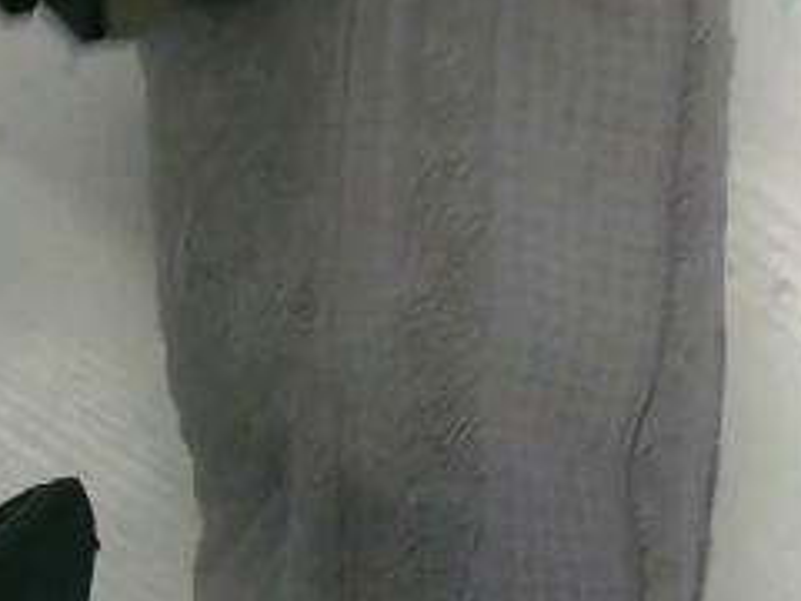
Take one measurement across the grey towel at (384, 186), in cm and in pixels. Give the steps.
Real size ≈ 9.2 cm
Edge pixels: (155, 182), (723, 193)
Size in the image = √((723 − 155)² + (193 − 182)²) = 568 px
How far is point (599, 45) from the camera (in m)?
0.20
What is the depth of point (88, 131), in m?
0.28
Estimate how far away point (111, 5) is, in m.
0.15
